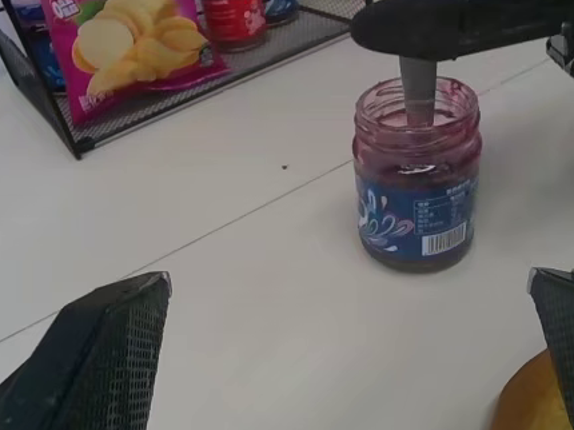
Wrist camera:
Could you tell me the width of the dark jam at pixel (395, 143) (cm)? 5.3
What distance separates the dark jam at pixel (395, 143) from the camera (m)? 0.218
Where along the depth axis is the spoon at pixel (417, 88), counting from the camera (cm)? 22.9
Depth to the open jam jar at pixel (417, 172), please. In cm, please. 22.2
